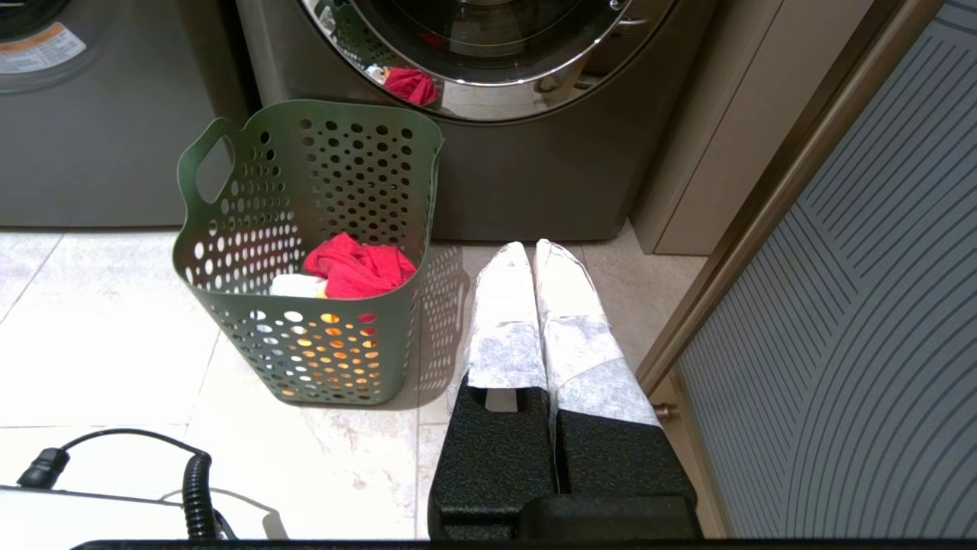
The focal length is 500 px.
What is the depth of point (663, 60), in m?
0.754
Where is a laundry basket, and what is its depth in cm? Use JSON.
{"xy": [320, 359], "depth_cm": 62.2}
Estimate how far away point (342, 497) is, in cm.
66.5
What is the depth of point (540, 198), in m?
0.930
